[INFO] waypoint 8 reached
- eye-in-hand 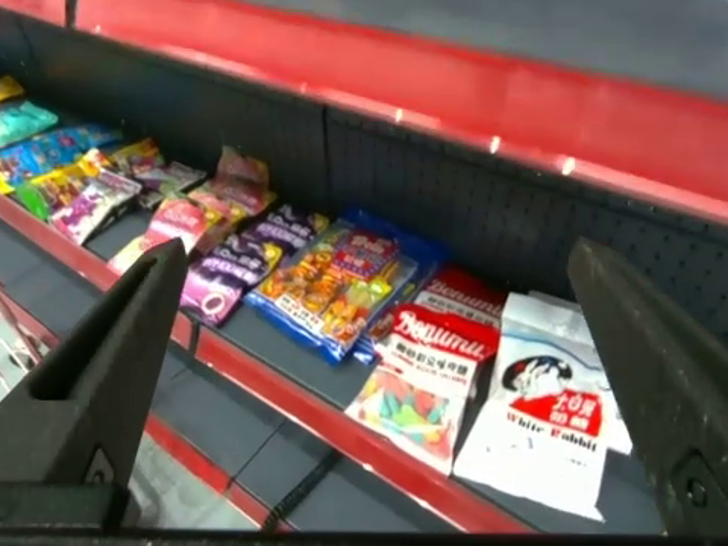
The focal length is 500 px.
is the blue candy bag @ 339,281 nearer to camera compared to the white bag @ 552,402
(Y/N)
N
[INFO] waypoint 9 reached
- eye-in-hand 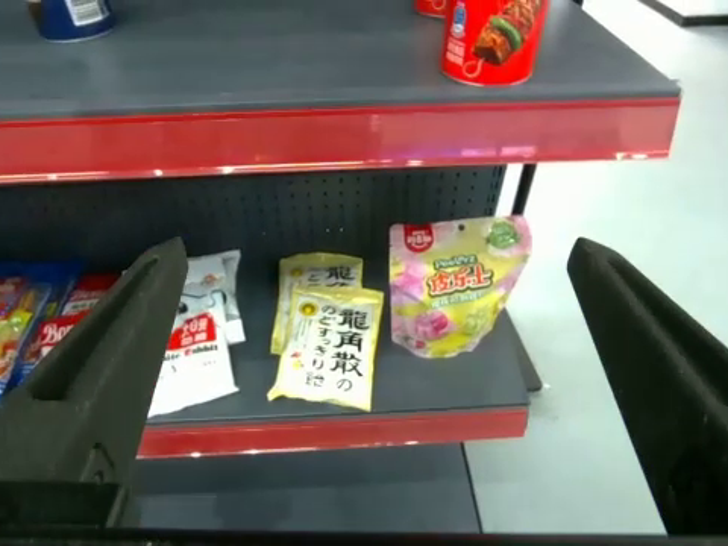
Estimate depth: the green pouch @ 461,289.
63.0 cm
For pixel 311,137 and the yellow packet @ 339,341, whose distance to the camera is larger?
the yellow packet @ 339,341
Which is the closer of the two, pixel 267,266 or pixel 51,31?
pixel 51,31
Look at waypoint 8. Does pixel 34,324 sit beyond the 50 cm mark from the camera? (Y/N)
Y
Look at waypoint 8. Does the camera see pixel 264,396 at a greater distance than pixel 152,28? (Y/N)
Y
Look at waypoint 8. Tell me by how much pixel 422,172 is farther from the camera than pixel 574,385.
14.1 cm
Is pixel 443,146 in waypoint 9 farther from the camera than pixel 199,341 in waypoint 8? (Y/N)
N
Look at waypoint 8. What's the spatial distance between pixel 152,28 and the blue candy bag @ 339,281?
39.8 cm
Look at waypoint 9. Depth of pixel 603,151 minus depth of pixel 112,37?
-6.5 cm
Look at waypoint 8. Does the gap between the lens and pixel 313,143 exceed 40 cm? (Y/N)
Y
